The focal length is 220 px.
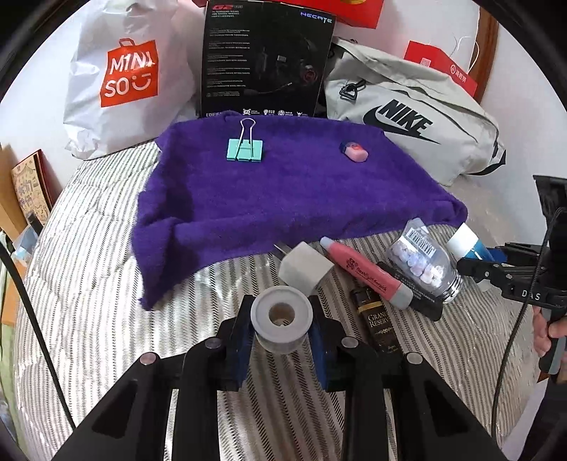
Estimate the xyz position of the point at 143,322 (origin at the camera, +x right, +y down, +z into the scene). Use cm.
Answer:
(-9.6, 5.3, 12.4)

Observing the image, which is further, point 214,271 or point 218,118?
point 218,118

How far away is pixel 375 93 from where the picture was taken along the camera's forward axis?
293mm

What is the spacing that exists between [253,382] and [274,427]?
3.2cm

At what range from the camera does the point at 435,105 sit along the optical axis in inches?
9.79

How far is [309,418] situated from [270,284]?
0.325 ft

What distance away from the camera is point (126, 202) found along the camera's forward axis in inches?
7.54

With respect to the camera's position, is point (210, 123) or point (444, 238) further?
point (210, 123)

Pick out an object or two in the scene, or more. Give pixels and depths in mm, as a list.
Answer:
- white charger cube (305, 268): 141 mm
- dark box (381, 327): 136 mm
- purple towel (283, 190): 219 mm
- grey tape roll (281, 318): 103 mm
- pink pen-like stick (368, 275): 153 mm
- black headset box (265, 61): 257 mm

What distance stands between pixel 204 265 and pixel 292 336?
0.097m

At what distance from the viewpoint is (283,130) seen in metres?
0.287

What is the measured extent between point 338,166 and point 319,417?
0.273 metres

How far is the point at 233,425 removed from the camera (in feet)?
0.307

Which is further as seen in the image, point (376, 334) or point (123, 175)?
point (123, 175)

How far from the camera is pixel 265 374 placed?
0.117 m

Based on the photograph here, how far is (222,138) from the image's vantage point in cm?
25.9

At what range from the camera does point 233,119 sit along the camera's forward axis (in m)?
0.260

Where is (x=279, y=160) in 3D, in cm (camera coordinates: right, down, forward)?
(-0.1, -10.6, 25.4)
